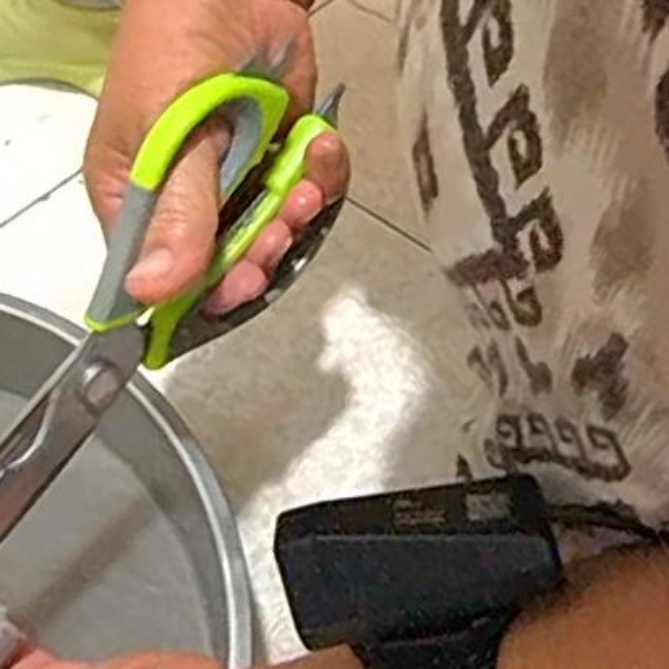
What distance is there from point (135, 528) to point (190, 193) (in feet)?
0.60

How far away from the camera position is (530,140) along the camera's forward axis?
0.16 meters

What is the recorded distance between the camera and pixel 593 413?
0.21m

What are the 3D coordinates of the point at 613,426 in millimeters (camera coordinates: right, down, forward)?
(56, 19, 212)

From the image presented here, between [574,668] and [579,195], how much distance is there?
13.6 centimetres

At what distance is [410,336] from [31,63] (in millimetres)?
307

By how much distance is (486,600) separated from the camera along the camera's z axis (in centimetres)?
26.1

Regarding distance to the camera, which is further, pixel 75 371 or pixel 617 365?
pixel 75 371

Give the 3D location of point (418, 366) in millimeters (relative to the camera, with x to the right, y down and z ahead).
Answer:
(46, 18, 563)

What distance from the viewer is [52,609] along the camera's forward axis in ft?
1.34

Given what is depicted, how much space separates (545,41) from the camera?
0.14m

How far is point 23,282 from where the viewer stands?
57.3cm

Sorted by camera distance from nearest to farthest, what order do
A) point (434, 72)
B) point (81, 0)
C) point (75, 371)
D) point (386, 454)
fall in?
point (434, 72) → point (75, 371) → point (386, 454) → point (81, 0)

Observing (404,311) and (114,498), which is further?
(404,311)

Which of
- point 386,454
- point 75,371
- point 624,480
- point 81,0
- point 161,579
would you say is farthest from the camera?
point 81,0

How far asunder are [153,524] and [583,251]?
30.3 cm

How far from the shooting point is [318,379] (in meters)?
0.55

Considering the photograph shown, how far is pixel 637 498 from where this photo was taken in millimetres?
242

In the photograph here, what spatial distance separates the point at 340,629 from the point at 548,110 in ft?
0.54

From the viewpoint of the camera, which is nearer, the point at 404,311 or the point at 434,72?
the point at 434,72

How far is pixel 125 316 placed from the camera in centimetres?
31.1

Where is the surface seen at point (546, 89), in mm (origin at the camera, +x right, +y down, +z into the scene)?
(31, -36, 148)
